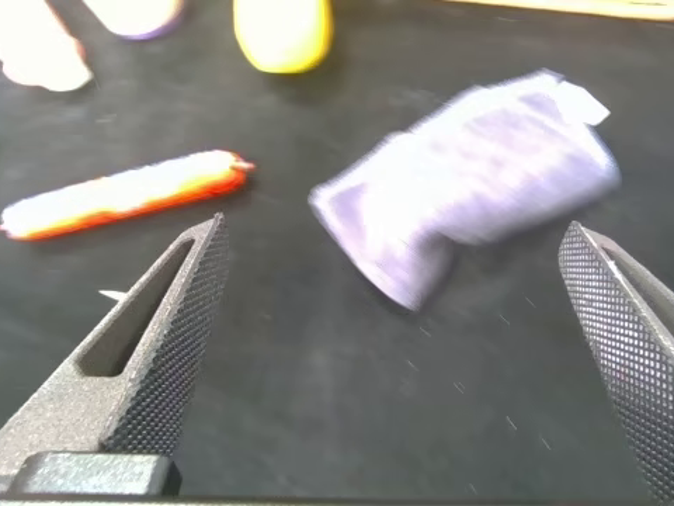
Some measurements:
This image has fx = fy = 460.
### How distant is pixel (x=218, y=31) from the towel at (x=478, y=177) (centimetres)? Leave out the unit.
25.4

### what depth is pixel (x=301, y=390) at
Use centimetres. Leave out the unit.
27.2

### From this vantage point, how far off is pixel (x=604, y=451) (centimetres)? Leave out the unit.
23.0

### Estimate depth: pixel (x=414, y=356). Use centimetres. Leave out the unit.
26.5

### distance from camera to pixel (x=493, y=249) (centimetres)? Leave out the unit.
27.5

